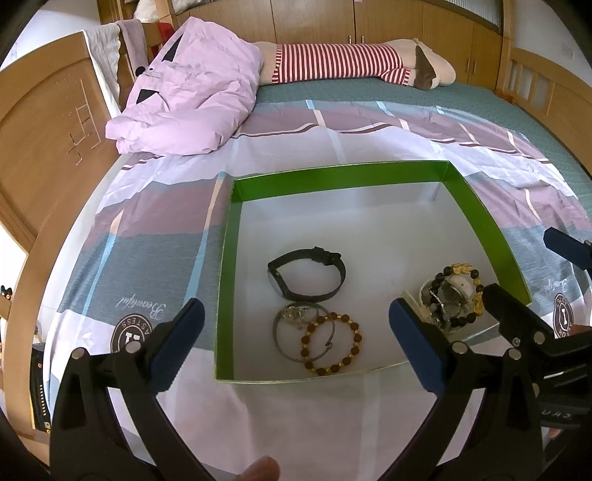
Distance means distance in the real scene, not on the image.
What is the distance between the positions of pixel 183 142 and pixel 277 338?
15.66 inches

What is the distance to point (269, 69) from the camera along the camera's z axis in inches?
25.94

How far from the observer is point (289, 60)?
25.91 inches

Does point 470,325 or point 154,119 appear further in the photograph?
point 154,119

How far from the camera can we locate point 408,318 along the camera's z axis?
0.08 metres

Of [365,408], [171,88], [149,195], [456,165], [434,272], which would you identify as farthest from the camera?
[171,88]

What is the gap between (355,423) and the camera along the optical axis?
0.468 feet

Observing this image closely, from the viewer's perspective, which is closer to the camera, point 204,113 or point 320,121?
point 204,113

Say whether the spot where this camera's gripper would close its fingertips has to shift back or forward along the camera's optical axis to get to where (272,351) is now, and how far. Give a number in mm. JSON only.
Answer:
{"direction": "forward", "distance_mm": 62}

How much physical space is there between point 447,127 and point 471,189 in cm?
36.6

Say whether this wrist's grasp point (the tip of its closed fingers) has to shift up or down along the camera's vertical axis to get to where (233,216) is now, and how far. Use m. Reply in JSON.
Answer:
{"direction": "up", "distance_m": 0.054}

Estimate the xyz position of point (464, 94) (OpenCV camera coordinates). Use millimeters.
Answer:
(772, -650, 678)

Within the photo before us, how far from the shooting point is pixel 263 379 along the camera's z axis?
0.577ft

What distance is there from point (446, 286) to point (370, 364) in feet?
0.34

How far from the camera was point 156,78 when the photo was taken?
0.38 meters

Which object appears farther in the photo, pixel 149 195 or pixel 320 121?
pixel 320 121

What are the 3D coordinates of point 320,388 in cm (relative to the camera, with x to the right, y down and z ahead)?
(2.1, 13.5, 16.8)

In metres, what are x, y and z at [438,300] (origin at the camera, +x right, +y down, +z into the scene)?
(0.138, 0.063, 0.184)

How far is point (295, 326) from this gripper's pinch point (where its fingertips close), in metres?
0.09

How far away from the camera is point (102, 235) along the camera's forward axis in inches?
11.65

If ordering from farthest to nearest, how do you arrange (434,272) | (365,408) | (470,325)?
(434,272), (470,325), (365,408)

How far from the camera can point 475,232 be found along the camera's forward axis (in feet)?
0.67

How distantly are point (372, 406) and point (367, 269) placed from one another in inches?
5.64

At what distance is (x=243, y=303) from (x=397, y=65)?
37.74 inches

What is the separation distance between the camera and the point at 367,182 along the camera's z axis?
256 mm

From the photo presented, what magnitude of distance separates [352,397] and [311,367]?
47 millimetres

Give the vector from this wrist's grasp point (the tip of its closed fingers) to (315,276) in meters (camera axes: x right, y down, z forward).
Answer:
(0.020, 0.008, 0.108)
